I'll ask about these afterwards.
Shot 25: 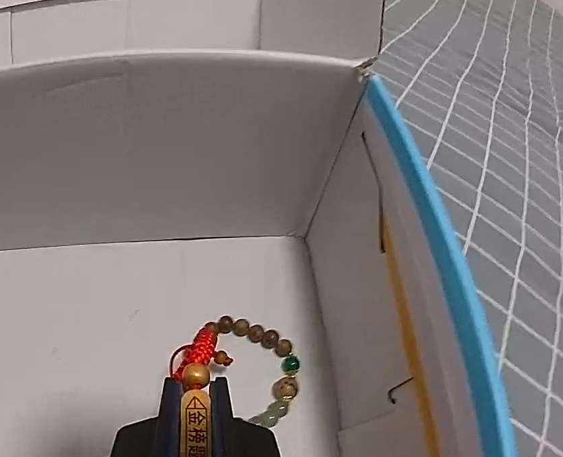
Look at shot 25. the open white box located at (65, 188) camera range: 7.0 inches.
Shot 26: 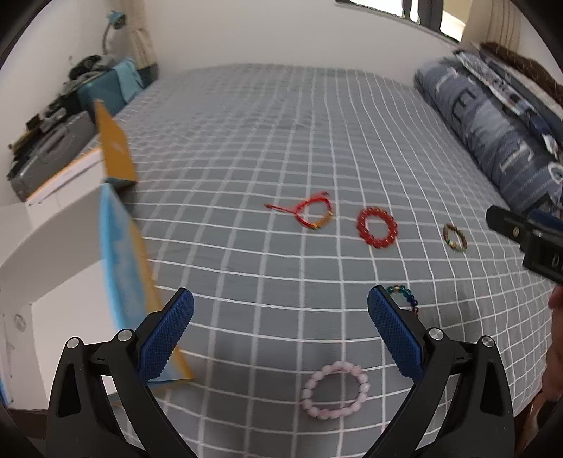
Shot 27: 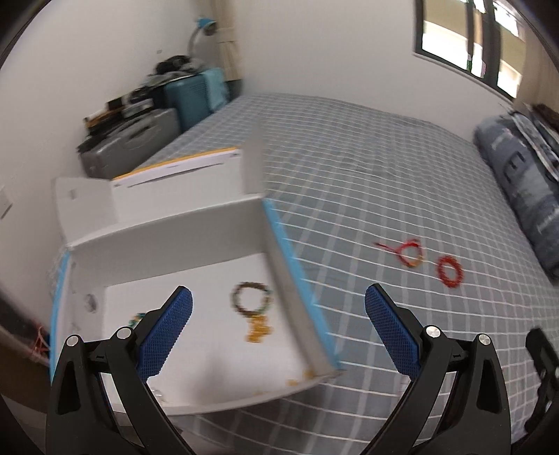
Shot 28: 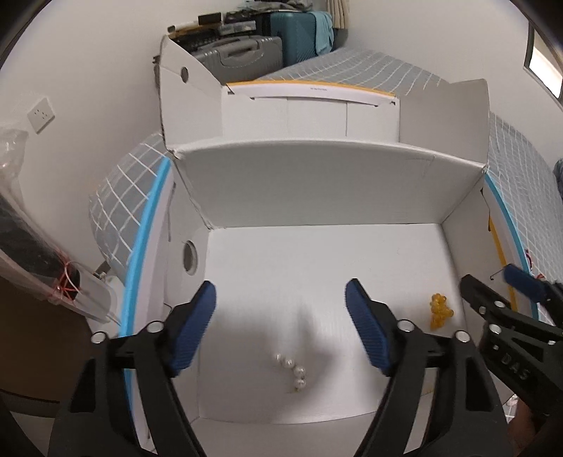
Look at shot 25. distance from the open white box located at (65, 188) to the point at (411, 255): 6.0 inches.
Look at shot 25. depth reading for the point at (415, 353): 5.0 inches.
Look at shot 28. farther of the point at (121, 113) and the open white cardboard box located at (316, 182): The point at (121, 113).
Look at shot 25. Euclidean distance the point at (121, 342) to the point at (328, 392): 4.2 inches.
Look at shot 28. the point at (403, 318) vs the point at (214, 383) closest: The point at (214, 383).
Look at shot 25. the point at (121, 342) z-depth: 7.4 inches.
